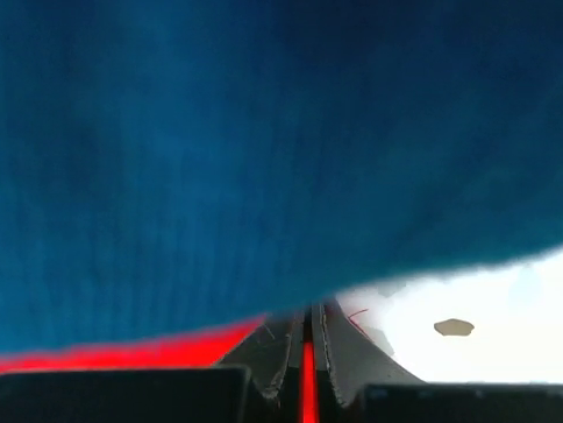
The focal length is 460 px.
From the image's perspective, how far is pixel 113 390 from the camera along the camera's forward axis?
0.109ft

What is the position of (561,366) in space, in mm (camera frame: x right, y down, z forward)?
(103, 57, 158)

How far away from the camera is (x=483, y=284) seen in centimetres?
14.4

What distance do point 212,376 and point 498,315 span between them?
0.142 metres

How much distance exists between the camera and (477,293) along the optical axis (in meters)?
0.146

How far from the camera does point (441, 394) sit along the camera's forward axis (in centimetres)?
3.1

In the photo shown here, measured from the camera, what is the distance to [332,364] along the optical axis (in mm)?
80

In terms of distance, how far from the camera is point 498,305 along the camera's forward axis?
148 mm

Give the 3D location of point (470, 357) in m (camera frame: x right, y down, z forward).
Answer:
(0.069, 0.053, 0.159)

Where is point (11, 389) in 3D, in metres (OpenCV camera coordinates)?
(-0.020, 0.013, 0.034)

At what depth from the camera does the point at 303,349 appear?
0.299 ft

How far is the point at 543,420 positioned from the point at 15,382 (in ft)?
0.126

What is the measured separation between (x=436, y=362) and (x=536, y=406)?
14.3 cm

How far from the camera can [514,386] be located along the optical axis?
3.2 cm

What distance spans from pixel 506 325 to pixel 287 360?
0.103 m

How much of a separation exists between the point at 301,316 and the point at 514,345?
9.2cm

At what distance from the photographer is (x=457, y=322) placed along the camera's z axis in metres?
0.152

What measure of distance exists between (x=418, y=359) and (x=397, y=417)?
0.470 feet
